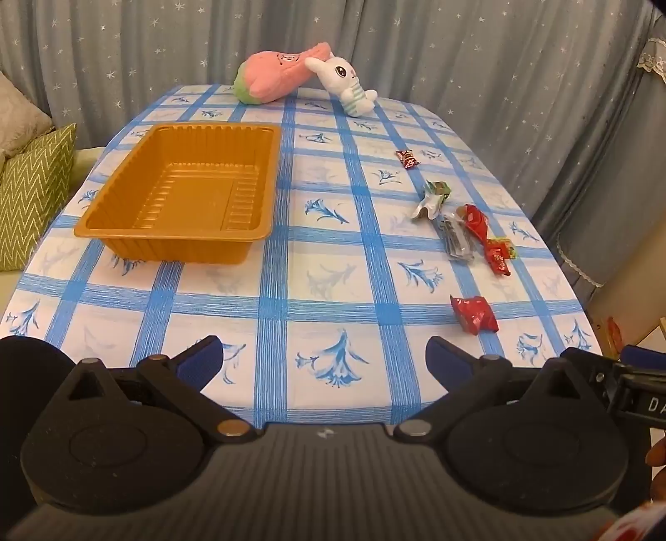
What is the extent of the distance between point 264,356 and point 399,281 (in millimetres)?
176

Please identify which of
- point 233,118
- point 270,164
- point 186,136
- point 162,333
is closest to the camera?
point 162,333

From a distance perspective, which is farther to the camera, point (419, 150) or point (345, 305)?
point (419, 150)

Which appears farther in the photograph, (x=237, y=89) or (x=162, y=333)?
(x=237, y=89)

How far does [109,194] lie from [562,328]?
0.608m

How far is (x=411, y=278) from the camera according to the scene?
0.358 metres

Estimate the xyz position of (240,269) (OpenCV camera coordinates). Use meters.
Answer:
(-0.091, 0.007, 0.330)

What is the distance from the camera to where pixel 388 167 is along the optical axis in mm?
539

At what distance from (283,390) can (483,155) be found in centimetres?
128.1

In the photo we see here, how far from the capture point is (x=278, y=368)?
0.852 feet

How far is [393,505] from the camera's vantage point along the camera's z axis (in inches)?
1.54

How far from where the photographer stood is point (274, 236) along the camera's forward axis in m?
0.372

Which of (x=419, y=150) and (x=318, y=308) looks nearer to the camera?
(x=318, y=308)

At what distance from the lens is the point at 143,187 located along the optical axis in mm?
375

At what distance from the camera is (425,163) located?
575 millimetres

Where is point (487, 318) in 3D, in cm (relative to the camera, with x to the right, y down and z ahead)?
(17.8, 6.0, 30.3)

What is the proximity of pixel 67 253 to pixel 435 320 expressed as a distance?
17.88 inches

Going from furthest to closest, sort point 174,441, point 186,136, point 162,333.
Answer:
point 186,136 → point 162,333 → point 174,441

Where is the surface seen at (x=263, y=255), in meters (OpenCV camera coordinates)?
(-0.069, -0.009, 0.349)

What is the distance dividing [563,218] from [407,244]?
141.3cm

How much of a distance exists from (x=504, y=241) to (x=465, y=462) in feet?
1.503

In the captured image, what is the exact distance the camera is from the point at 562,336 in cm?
32.2

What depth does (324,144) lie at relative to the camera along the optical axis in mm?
559
